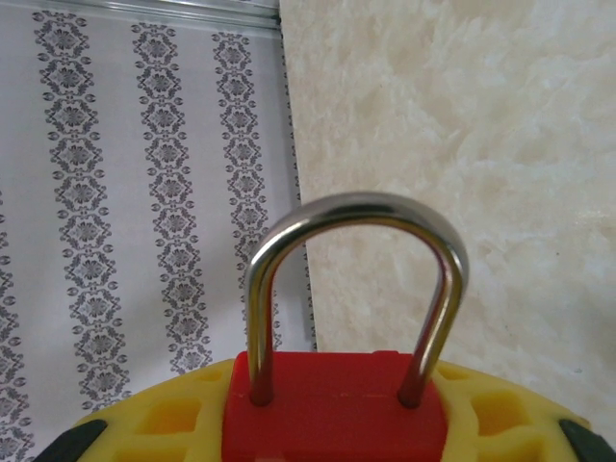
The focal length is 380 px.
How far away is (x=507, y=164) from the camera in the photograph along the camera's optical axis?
0.299m

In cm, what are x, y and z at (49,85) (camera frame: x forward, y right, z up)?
(56.9, -39.3, 22.8)

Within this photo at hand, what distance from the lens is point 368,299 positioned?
0.503 metres

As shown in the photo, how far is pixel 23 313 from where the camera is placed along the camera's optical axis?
21.64 inches

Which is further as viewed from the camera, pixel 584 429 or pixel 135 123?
pixel 135 123

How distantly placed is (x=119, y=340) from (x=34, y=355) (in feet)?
0.377

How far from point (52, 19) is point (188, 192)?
32.5 cm

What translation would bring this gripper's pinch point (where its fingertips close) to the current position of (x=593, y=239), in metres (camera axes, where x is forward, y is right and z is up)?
(0.156, 0.189, 0.033)

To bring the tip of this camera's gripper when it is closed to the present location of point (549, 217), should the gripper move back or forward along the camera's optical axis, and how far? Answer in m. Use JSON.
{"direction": "forward", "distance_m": 0.181}

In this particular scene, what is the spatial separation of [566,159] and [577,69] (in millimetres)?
58

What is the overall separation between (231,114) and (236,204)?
0.166 metres

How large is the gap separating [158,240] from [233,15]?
1.390ft

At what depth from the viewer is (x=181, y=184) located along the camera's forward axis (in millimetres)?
652

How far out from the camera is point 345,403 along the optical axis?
0.069 m

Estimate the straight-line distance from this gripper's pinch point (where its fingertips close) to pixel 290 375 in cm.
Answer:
1.7

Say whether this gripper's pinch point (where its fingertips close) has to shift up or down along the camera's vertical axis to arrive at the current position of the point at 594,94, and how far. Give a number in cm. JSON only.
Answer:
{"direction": "up", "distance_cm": 12.5}

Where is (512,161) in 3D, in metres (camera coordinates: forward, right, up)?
(0.295, 0.160, 0.058)

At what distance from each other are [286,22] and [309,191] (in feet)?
0.937

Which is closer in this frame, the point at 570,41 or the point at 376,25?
the point at 570,41

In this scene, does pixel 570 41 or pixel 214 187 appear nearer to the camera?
pixel 570 41

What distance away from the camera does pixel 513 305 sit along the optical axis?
30.8 centimetres

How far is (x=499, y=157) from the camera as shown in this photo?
0.306 meters

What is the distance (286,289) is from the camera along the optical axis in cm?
72.8

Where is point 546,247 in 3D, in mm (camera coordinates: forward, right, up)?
(278, 177, -9)

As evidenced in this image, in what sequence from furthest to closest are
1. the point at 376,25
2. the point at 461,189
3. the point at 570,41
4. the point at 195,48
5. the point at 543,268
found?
the point at 195,48 > the point at 376,25 > the point at 461,189 > the point at 543,268 > the point at 570,41

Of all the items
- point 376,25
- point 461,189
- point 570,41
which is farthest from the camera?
point 376,25

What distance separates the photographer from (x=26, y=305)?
0.551 m
